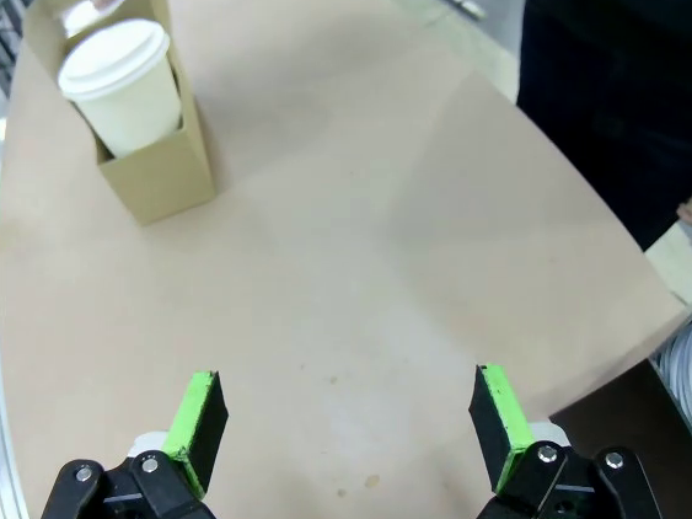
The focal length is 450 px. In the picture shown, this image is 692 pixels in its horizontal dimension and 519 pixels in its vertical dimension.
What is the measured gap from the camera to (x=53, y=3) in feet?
0.888

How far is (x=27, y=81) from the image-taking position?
57.1 centimetres

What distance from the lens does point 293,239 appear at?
0.389 meters

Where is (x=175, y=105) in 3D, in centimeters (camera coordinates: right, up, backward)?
(-13.9, 12.7, -33.5)

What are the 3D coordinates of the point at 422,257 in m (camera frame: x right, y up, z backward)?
(0.064, 0.002, -0.373)

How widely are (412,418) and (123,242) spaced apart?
307 mm

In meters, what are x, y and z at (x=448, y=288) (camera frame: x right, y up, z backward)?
(0.083, -0.023, -0.358)

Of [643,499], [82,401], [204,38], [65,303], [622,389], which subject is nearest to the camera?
[643,499]

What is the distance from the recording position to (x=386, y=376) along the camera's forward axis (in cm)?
32.5

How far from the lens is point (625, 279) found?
35.2 centimetres

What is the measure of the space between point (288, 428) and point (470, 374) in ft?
0.461

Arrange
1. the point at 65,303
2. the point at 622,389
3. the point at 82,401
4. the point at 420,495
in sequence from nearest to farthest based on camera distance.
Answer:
the point at 622,389 → the point at 420,495 → the point at 82,401 → the point at 65,303

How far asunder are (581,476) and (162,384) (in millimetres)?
318

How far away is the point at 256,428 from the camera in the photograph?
30.9 cm

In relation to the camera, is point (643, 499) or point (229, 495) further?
point (229, 495)

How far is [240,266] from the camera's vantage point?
1.241 ft

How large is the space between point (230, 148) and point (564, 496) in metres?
0.436

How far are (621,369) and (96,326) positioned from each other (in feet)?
1.481

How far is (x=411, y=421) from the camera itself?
30.8cm

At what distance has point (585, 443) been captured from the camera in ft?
0.866

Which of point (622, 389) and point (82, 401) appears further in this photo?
point (82, 401)

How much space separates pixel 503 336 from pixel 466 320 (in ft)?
0.106

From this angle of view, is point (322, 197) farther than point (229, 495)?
Yes
